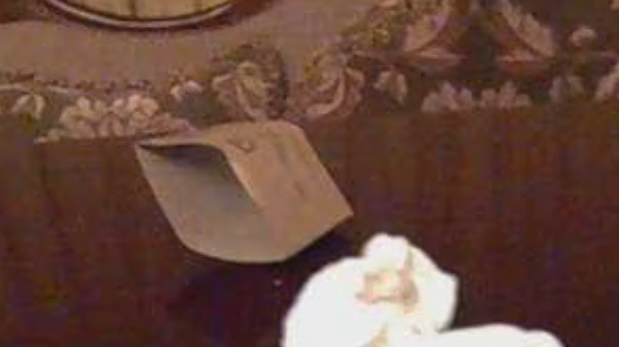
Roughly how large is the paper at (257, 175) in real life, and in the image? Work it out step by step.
Actual size: about 7.8 cm
Edge pixels: (171, 224), (310, 145)
Size in the image = sqrt((310 - 171)^2 + (224 - 145)^2) = 160 px
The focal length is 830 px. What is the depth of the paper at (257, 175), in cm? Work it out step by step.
Depth = focal length * actual size / size in the image = 830 * 7.8 / 160 = 40.5 cm
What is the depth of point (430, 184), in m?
0.442
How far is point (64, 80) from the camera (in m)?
1.606
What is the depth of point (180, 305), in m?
0.352
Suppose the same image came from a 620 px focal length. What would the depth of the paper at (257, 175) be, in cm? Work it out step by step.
Depth = focal length * actual size / size in the image = 620 * 7.8 / 160 = 30.2 cm
